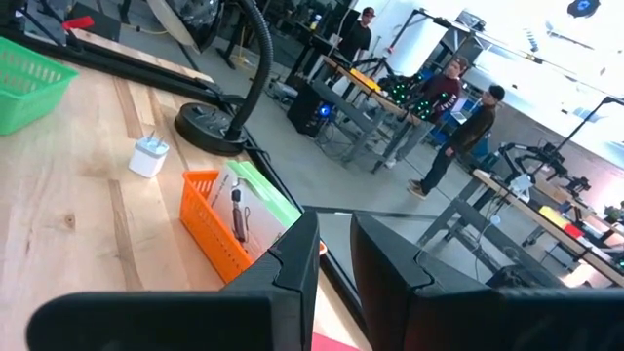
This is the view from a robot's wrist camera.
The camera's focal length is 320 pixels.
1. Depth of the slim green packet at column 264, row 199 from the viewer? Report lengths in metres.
about 0.33 m
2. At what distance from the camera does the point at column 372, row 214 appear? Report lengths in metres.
about 2.80 m
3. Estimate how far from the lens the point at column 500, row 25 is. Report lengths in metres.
about 4.09 m
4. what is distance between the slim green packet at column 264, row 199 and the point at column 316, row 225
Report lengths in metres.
about 0.24 m
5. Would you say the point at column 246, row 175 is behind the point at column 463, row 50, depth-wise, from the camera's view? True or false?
false
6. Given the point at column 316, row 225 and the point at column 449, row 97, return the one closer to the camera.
the point at column 316, row 225
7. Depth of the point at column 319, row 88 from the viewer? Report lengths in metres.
about 3.45 m
